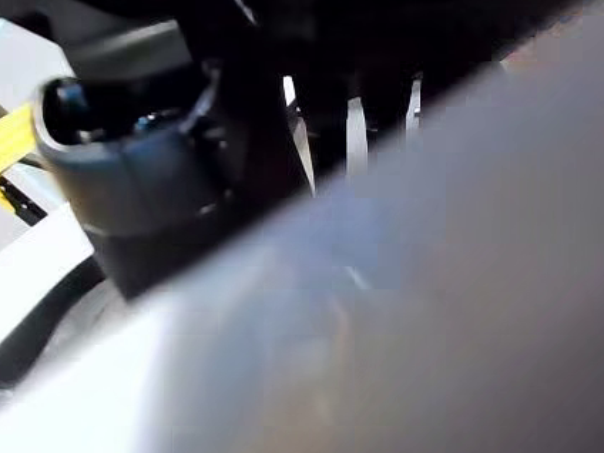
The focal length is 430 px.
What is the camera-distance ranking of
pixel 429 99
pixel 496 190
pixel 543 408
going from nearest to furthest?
1. pixel 543 408
2. pixel 496 190
3. pixel 429 99

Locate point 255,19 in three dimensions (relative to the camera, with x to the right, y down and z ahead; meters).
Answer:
(-0.008, -0.037, 0.079)

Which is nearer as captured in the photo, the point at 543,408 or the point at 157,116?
the point at 543,408

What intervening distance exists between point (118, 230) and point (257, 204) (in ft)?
0.12

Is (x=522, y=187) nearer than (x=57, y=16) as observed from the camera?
No

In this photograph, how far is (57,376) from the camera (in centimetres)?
13.7

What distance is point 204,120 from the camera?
2.48 inches

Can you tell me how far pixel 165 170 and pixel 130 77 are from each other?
14 mm

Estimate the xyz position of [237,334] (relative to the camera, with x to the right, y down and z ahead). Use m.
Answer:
(-0.014, 0.023, 0.094)

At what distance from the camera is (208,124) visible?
0.209 feet

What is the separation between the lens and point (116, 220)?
0.09 m

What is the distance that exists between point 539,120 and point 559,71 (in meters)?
0.02

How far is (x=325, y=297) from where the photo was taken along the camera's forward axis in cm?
6.1

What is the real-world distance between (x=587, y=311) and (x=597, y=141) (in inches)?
1.81

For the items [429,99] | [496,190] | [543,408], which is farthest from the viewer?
[429,99]

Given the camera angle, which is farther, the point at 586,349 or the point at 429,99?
the point at 429,99

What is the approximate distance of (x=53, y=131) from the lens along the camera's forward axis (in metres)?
0.09

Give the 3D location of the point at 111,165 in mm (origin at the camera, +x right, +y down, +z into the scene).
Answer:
(-32, -10, 78)

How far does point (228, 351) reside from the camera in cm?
9.4

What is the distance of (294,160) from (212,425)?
5.5 cm

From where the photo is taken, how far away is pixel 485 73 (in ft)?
0.28

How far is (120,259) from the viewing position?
0.10 m
